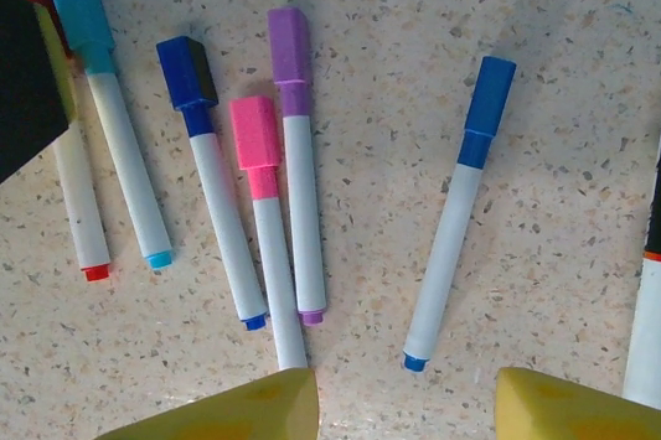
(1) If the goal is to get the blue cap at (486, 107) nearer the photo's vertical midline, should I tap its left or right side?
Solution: right
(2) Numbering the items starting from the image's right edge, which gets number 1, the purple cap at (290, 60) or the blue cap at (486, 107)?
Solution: the blue cap
